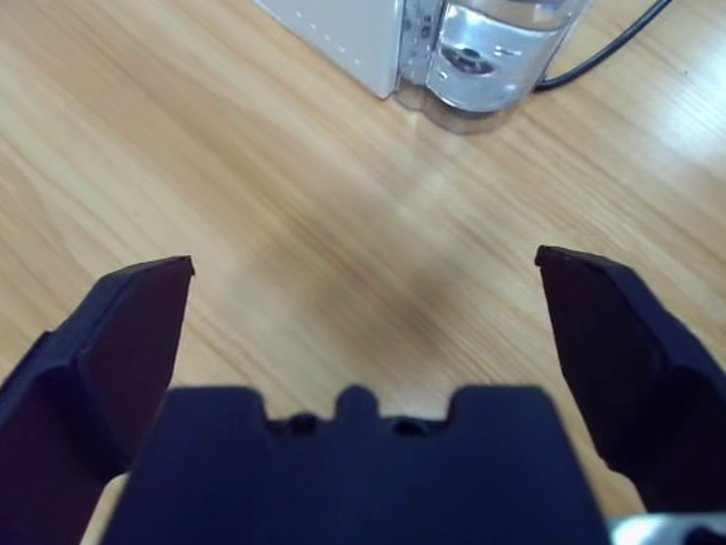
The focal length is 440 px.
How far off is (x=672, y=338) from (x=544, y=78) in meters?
0.251

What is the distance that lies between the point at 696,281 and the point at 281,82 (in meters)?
0.276

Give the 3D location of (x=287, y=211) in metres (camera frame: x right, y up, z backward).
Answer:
(-0.045, 0.037, -0.266)

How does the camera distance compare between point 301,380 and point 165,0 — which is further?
point 165,0

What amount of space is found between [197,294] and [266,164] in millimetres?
89

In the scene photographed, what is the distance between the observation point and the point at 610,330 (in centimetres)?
8.9

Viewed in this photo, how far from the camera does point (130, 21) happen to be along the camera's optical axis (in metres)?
0.296

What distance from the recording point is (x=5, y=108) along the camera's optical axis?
28.2cm

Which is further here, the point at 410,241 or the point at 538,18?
the point at 410,241

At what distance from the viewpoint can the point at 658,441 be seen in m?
0.078

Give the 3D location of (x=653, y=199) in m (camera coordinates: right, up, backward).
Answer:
(0.173, 0.044, -0.268)

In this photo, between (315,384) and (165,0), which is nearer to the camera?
(315,384)

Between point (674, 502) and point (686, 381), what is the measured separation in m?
0.021

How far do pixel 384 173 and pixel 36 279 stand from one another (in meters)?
0.215

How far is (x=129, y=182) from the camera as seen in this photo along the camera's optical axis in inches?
10.62

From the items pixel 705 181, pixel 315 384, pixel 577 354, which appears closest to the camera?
pixel 577 354

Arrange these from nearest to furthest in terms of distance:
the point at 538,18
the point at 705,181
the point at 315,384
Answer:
the point at 538,18, the point at 315,384, the point at 705,181

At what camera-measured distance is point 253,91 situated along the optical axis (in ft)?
0.933

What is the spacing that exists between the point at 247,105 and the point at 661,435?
0.902ft

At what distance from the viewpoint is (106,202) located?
10.51 inches

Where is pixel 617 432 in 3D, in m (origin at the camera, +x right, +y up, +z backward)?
(0.048, -0.030, -0.084)

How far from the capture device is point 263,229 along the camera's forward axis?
10.37 inches

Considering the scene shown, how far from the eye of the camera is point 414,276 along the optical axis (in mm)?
257
